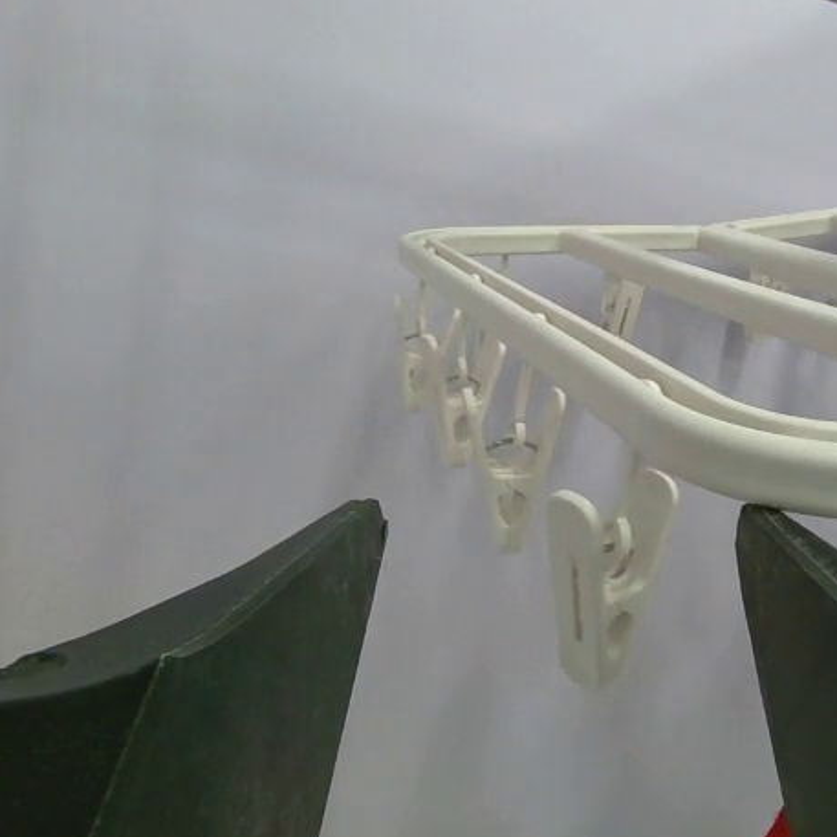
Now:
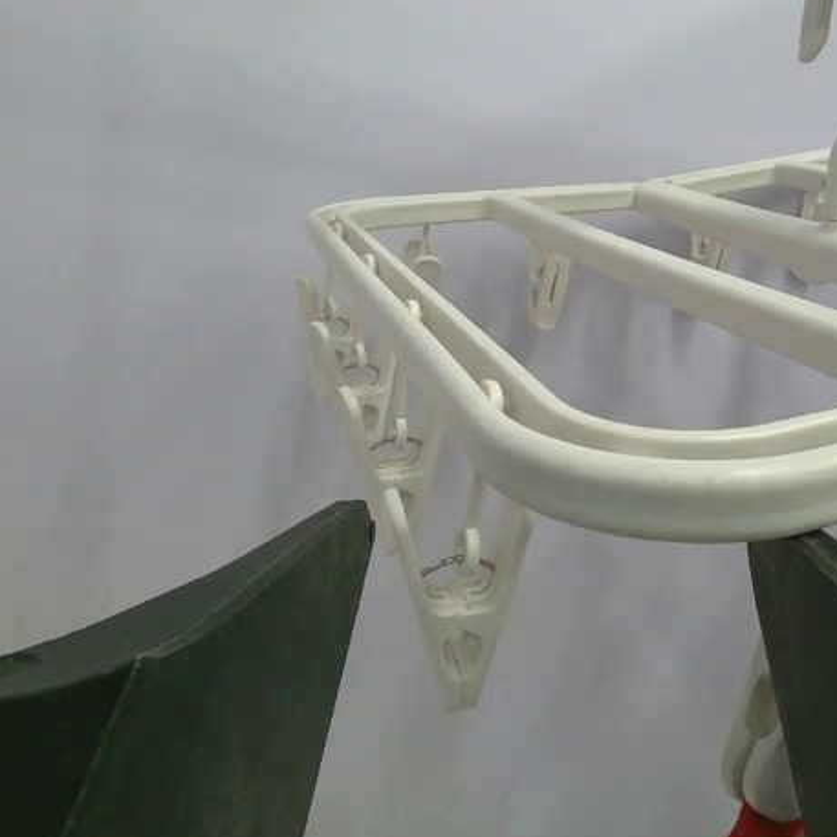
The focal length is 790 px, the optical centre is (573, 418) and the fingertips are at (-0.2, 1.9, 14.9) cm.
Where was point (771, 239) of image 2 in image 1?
out of view
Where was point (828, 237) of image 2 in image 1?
out of view
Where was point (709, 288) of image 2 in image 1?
[809, 316]
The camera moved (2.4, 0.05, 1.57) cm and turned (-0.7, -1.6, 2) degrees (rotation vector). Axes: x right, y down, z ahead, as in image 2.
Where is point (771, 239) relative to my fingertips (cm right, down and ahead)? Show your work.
In image 1: out of view, so can't triangulate
Estimated depth ≈ 28.0 cm
Right of the camera = (x - centre x) * depth / focal length = (771 - 573) * 28.0 / 790 = 7.0 cm
Down from the camera = (y - centre y) * depth / focal length = (239 - 418) * 28.0 / 790 = -6.3 cm
Offset = (right, down, depth) - fingertips = (7.0, -6.3, 28.0) - (-0.2, 1.9, 14.9) = (7.2, -8.2, 13.1) cm
Between the fingers? no
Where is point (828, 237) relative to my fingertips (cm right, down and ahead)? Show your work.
In image 1: out of view, so can't triangulate
Estimated depth ≈ 26.1 cm
Right of the camera = (x - centre x) * depth / focal length = (828 - 573) * 26.1 / 790 = 8.4 cm
Down from the camera = (y - centre y) * depth / focal length = (237 - 418) * 26.1 / 790 = -6.0 cm
Offset = (right, down, depth) - fingertips = (8.4, -6.0, 26.1) - (-0.2, 1.9, 14.9) = (8.6, -7.9, 11.2) cm
Between the fingers? no
